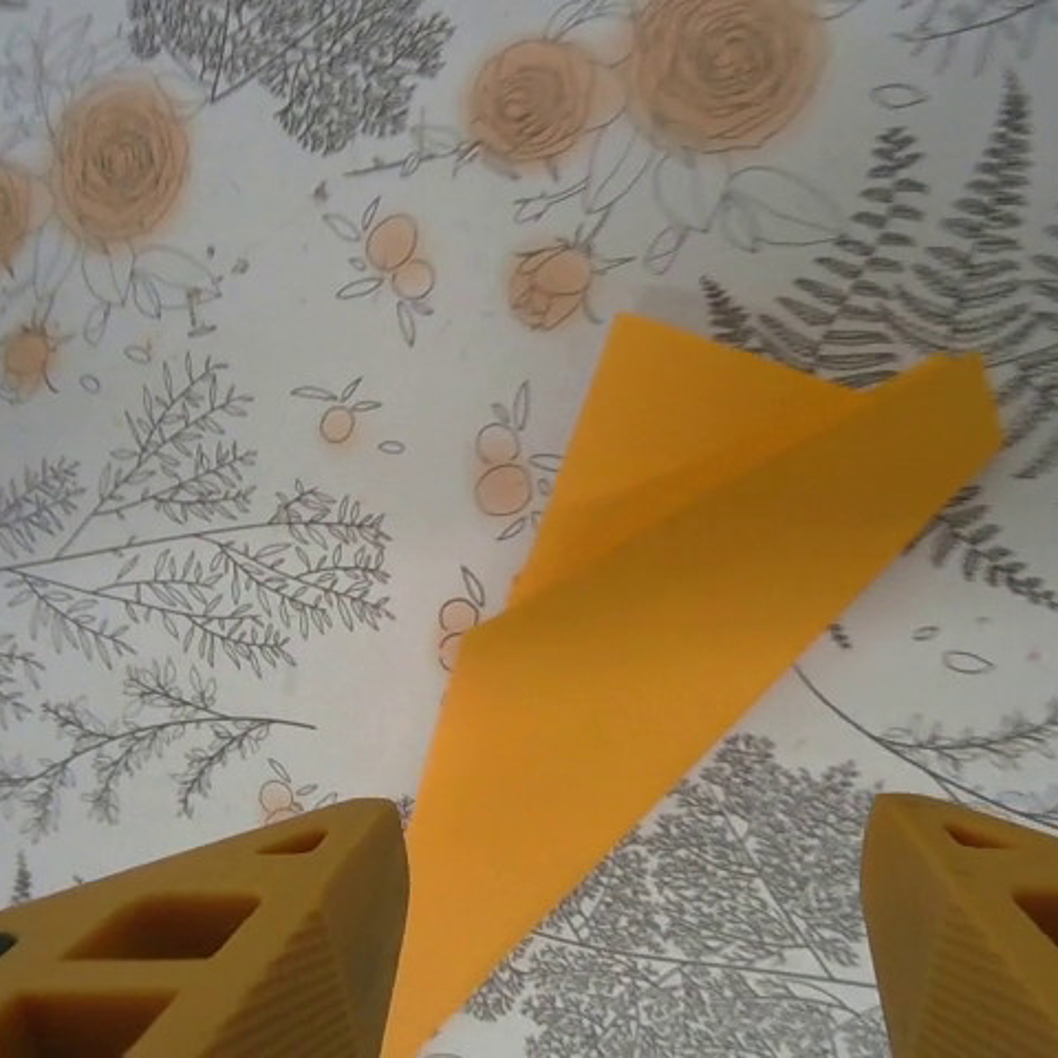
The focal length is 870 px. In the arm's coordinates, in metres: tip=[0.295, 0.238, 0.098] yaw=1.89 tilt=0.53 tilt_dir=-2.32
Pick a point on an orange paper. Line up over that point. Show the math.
Orange paper: at (739, 494)
Spot straight below the gripper: (743, 702)
Offset right in the image: about 0.001 m
Offset up in the image: about 0.040 m
Image right, in the arm's axes = (cos(yaw), sin(yaw)) = (cos(1.89), sin(1.89)) = (-0.314, 0.949)
Image up, in the arm's axes = (-sin(yaw), cos(yaw)) = (-0.949, -0.314)
Move = offset right * image right + offset up * image up = 0.001 * (-0.314, 0.949) + 0.040 * (-0.949, -0.314) = (-0.038, -0.012) m
Target = tip + move = (0.295, 0.238) + (-0.038, -0.012) = (0.257, 0.226) m
Length of the move = sqrt((-0.038)^2 + (-0.012)^2) = 0.040 m
Lined up before moving (within 0.02 m)? 0.040 >= 0.02, so no
